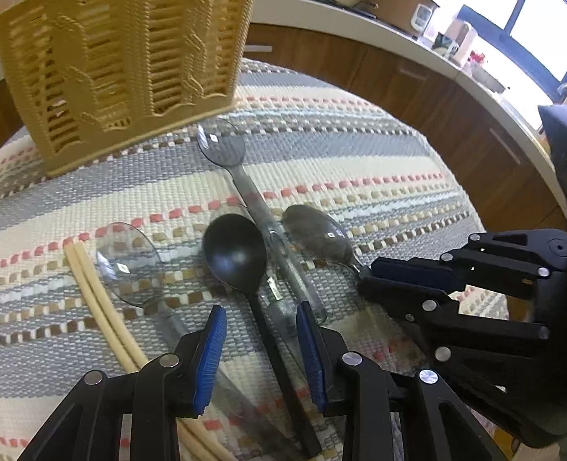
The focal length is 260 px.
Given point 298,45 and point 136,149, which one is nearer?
point 136,149

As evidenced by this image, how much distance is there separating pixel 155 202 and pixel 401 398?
0.17m

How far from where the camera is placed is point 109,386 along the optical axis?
0.06 meters

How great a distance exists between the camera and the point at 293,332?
13.4 centimetres

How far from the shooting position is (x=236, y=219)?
0.14m

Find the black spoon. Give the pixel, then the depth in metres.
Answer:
[236, 249], 0.132 metres

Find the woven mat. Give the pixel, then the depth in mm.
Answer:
[389,172], 234 mm

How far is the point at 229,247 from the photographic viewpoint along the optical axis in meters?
0.13

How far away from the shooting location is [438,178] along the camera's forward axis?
260 millimetres

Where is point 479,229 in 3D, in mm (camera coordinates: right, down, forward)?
(232, -5, 239)

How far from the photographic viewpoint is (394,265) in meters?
0.14

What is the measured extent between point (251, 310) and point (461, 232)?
22.7 cm

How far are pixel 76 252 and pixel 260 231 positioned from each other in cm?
12.0

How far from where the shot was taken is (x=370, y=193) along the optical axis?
0.21 meters

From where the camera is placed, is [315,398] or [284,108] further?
[284,108]

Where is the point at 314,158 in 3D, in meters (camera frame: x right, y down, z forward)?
(0.027, -0.061, 0.213)

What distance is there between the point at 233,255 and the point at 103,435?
0.335 ft

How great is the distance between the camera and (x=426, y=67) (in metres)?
0.50

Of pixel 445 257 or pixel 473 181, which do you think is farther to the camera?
pixel 473 181
